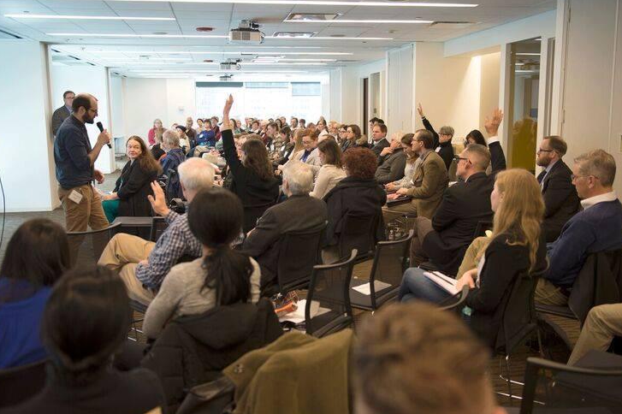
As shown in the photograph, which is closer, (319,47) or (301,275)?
(301,275)

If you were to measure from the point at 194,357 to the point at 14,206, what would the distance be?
31.2 ft

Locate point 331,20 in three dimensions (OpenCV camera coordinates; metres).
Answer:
(0.31, -2.77, 8.88)

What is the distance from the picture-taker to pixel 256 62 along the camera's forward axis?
56.8 ft

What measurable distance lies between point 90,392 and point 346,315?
6.56ft

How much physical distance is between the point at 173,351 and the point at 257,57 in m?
14.4

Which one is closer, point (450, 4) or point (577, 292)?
point (577, 292)

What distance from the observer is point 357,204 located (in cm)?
474

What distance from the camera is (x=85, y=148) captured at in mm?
6220

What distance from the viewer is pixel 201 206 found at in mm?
2323

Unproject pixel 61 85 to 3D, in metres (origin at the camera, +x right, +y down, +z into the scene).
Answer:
(-6.77, -3.30, 16.33)

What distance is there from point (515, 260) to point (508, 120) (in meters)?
7.50

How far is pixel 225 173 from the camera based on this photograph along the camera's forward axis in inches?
311

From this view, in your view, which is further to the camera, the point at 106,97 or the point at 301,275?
the point at 106,97

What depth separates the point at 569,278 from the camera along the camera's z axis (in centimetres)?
348

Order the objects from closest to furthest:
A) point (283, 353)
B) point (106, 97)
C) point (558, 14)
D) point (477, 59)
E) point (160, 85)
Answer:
point (283, 353)
point (558, 14)
point (477, 59)
point (106, 97)
point (160, 85)

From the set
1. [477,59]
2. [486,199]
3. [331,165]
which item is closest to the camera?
[486,199]

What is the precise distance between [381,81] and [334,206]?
13073 millimetres

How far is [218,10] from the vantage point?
790 centimetres

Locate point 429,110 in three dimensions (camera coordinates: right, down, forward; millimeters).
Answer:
(2468, -1997, 12384)

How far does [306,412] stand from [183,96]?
81.9ft

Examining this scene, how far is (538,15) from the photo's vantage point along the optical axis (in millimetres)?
8587

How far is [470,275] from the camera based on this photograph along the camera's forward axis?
10.8ft
